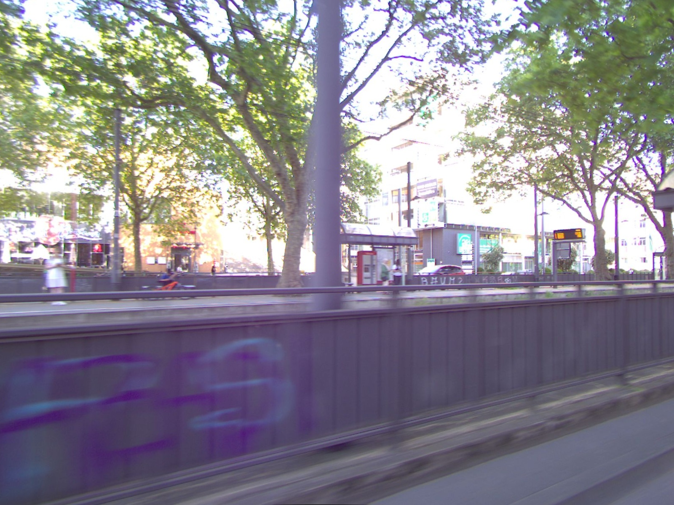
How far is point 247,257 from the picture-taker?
69.9 metres

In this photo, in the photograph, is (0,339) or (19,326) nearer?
(0,339)

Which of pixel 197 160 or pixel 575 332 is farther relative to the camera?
pixel 197 160

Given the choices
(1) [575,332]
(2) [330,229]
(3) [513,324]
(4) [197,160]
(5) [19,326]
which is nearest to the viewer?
(2) [330,229]

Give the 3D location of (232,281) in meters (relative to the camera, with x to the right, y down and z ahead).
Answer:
(-4.33, 1.17, 17.03)

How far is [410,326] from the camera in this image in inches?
396

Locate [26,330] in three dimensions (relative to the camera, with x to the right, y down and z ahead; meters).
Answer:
(-6.79, 1.64, 8.81)

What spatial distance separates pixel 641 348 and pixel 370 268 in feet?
51.7

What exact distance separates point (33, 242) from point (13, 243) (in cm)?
195

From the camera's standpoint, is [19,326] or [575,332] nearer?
[575,332]

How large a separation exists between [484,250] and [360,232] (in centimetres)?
3499

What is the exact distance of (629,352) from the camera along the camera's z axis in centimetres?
426

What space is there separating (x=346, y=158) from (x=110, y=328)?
8.86 meters

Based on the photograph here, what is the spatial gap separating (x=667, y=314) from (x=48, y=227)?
2328 inches

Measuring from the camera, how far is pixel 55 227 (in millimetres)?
49664

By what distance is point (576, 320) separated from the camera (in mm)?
3755

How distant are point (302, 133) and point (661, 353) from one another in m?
4.70

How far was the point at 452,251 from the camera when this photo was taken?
55.9 meters

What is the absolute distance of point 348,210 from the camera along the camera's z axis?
262 cm

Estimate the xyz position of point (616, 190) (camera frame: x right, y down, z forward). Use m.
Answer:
(23.56, -5.05, 35.92)

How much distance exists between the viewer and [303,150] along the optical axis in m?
2.61

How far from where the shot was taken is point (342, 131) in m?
2.65

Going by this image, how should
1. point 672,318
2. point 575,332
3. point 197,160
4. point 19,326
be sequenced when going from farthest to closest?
point 197,160
point 19,326
point 672,318
point 575,332
